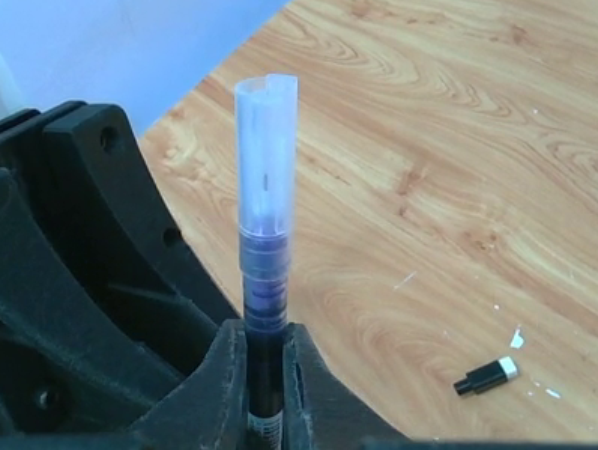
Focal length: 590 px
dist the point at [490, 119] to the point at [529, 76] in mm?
55
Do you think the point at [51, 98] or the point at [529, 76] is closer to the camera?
point at [529, 76]
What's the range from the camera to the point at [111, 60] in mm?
694
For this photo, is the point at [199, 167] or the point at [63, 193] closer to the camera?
point at [63, 193]
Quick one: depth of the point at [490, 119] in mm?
514
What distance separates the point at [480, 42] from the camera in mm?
571
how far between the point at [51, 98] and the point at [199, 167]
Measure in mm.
206
